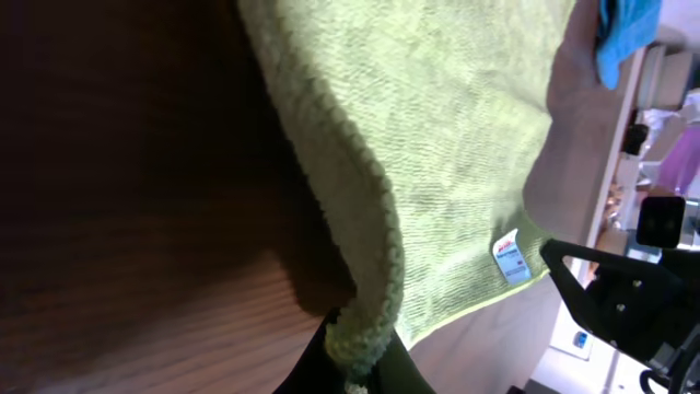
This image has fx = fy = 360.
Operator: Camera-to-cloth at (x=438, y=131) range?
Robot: Approximately 16.2 cm.
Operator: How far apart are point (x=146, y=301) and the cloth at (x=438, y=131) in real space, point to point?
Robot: Approximately 13.0 cm.
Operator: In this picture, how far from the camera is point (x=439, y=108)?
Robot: Approximately 15.9 cm.
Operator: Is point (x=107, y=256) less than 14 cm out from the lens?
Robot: Yep.
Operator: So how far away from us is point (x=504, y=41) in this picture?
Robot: Approximately 19.9 cm.
